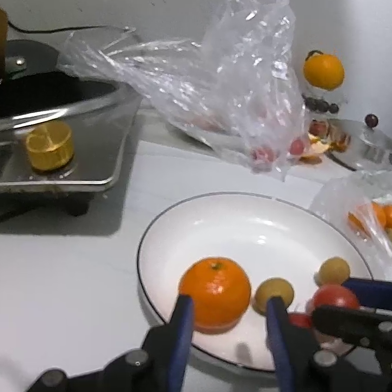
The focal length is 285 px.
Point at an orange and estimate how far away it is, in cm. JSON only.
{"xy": [214, 294], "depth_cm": 15.3}
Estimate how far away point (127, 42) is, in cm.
38.2
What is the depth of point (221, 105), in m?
0.370
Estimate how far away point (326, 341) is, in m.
0.162
